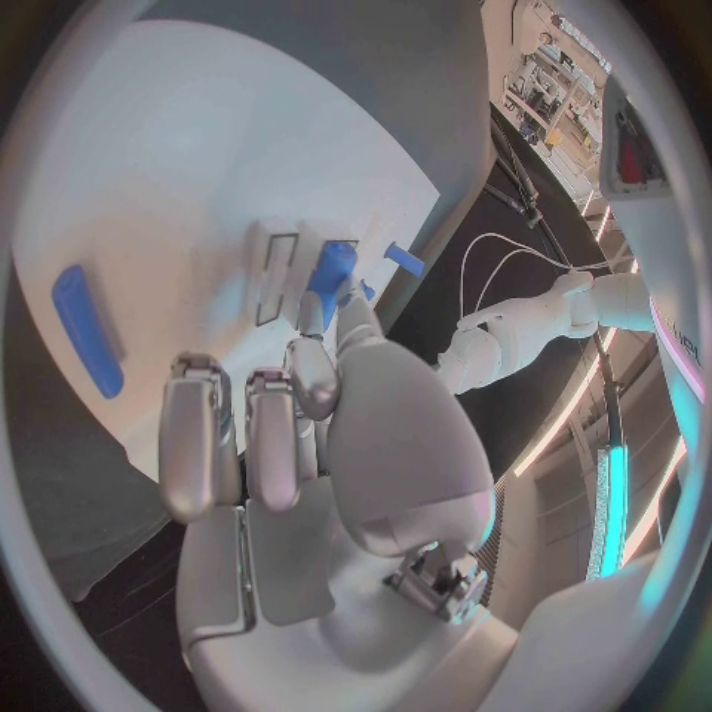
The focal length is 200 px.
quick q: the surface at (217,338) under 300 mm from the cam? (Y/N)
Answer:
Y
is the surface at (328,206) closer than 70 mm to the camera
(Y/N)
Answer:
N
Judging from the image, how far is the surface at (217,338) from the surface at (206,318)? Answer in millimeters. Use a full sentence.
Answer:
In the real scene, the surface at (217,338) and the surface at (206,318) are separated by 19 mm, point to point.
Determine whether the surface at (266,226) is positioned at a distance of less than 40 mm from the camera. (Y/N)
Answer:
N
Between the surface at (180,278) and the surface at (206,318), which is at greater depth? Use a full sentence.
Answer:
Measured from the camera, the farther of the surface at (180,278) and the surface at (206,318) is the surface at (206,318).
